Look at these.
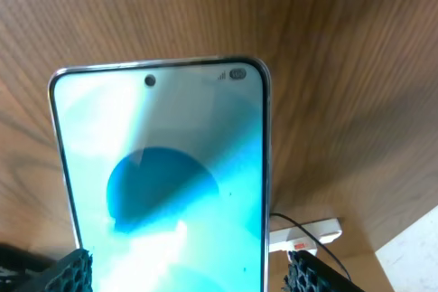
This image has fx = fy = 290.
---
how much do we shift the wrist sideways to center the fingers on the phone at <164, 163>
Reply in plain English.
For the fingers to line up with the phone at <164, 163>, the hand should shift 7 mm to the left.
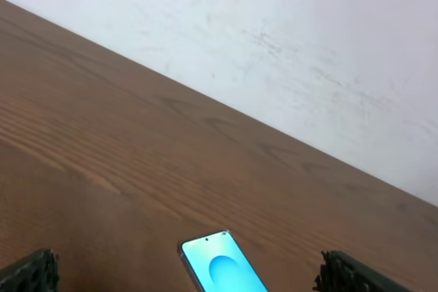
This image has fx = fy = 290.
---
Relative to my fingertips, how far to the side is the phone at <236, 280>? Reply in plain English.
Seen from the wrist camera, the phone at <236, 280> is offset from the fingertips by 46 mm to the right.
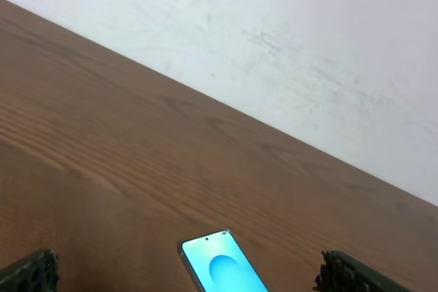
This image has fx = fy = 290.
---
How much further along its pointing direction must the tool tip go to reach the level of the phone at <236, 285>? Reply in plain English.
The approach depth from the fingertips to the phone at <236, 285> is about 128 mm.
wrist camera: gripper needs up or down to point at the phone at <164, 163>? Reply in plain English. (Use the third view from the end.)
To point right at the phone at <164, 163>, the image-frame shift for the gripper is up.
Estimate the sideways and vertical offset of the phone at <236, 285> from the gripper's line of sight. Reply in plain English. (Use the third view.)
To aim the arm at the phone at <236, 285>, jog it 46 mm to the right and 154 mm down.
